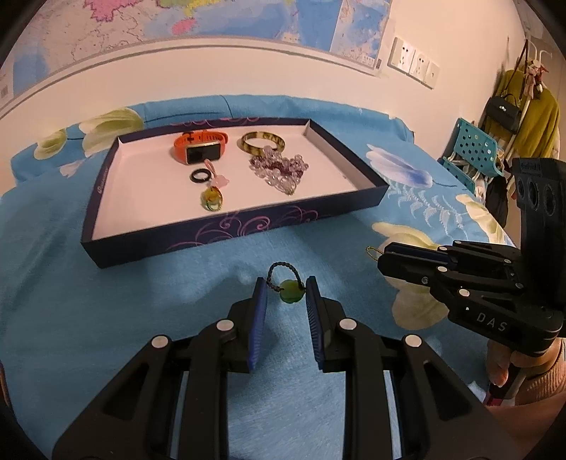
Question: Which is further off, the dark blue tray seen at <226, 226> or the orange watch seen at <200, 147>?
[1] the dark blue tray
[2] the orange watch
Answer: [2] the orange watch

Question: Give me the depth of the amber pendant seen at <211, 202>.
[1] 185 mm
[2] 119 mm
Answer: [1] 185 mm

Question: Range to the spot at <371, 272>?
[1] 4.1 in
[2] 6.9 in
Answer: [2] 6.9 in

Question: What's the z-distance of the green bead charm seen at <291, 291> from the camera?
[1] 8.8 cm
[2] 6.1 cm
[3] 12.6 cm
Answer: [3] 12.6 cm

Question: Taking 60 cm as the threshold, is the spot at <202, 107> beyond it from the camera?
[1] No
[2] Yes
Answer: [1] No

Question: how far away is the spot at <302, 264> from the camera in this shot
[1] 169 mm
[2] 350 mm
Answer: [1] 169 mm

